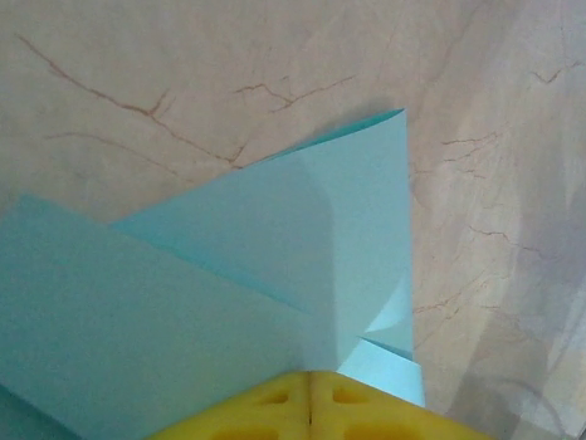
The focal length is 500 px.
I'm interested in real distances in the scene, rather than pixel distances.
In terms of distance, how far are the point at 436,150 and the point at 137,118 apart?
0.076 metres

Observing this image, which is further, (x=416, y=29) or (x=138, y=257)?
(x=416, y=29)

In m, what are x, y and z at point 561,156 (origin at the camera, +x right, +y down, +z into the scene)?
(0.103, -0.024, 0.186)

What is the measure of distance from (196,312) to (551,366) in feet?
0.755

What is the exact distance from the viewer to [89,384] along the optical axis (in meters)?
0.062

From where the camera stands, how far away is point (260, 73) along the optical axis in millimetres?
74

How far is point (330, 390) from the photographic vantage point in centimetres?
8.2

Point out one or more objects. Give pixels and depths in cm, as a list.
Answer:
- pale table (161, 23): 6.1 cm
- light blue paper plane (224, 269): 7.5 cm

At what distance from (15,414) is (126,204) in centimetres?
2.7

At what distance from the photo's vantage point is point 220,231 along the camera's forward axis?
0.240 ft

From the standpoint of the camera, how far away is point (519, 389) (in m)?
0.209

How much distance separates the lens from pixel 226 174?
0.073m

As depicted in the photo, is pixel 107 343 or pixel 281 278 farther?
pixel 281 278

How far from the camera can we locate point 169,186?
0.218 feet

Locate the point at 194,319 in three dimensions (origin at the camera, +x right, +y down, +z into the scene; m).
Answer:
(-0.014, 0.014, 0.072)

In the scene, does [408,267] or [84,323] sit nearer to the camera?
[84,323]

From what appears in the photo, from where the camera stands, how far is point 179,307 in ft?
0.228
